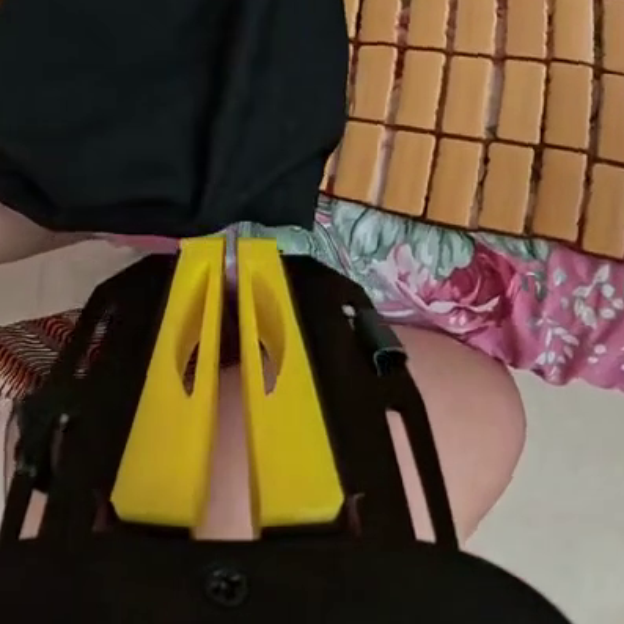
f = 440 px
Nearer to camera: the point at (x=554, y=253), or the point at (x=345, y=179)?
the point at (x=554, y=253)
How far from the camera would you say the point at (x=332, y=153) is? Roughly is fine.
22 centimetres
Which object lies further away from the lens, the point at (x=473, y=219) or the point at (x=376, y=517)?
the point at (x=473, y=219)
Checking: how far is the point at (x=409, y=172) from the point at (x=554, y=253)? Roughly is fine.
8 centimetres
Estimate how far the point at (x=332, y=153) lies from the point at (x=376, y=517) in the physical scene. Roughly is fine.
19 centimetres
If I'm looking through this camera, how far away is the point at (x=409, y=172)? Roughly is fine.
21 centimetres
